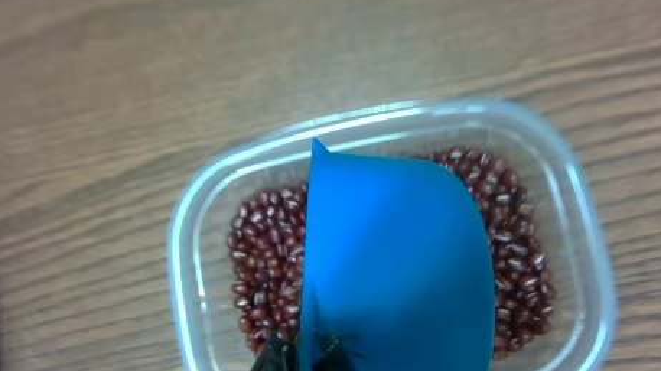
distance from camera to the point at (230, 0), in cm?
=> 27.4 centimeters
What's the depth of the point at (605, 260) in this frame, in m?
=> 0.161 meters
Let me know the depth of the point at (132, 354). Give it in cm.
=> 25.3 centimeters
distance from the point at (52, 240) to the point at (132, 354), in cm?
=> 8.2 centimeters
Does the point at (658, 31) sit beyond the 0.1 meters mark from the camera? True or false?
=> True
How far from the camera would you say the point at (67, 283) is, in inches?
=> 10.3 inches
